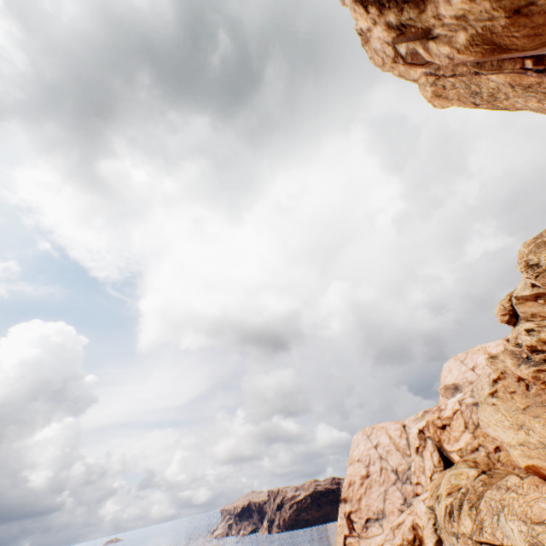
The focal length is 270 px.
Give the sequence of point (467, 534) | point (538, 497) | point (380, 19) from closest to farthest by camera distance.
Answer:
point (380, 19) < point (538, 497) < point (467, 534)

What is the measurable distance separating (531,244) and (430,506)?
4624 centimetres

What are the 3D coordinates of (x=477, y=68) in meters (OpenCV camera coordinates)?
(5.77, -5.77, 7.70)

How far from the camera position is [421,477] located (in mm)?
63656

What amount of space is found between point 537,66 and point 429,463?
7837 cm

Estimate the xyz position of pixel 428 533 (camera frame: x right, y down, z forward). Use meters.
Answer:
(24.47, 40.96, 42.91)

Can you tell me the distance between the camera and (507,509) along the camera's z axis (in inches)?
1404

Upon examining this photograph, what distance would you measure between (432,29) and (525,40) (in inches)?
60.4

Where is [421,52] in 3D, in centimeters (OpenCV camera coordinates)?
(324, -479, 593)

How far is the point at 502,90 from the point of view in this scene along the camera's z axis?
14.2 meters

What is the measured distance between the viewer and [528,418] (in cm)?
3647

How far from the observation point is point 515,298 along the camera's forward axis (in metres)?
30.0

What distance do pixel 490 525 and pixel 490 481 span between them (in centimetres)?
657

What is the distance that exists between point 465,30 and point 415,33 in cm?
103

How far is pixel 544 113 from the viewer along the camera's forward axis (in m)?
13.1

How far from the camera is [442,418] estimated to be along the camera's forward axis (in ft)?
199

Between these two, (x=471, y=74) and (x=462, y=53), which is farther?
(x=471, y=74)

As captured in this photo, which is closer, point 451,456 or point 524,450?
point 524,450

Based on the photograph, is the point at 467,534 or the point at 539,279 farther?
the point at 467,534

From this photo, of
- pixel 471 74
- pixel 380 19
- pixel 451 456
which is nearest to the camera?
pixel 380 19

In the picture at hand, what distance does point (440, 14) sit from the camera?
459 cm

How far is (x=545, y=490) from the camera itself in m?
34.7

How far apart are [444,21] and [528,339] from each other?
127 ft
